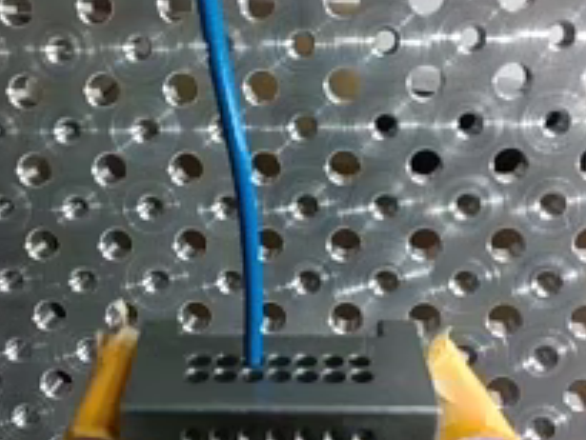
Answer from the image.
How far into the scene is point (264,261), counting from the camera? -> 223 mm.
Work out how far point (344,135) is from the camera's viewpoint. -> 213 mm.
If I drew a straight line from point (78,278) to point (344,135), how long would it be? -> 81 mm.
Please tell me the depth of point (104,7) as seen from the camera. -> 215 mm.
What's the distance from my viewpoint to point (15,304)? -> 231 mm.
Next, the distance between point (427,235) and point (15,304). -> 112 mm.
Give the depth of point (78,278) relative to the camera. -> 230 mm.
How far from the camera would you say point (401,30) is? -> 206 mm.
